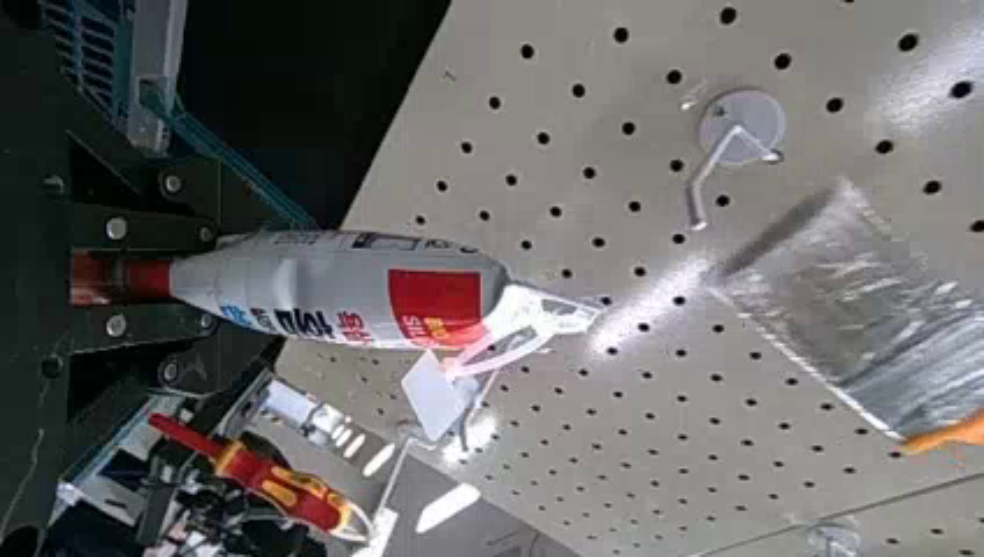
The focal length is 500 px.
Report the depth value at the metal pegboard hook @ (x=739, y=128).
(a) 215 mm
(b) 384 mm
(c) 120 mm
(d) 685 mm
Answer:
a
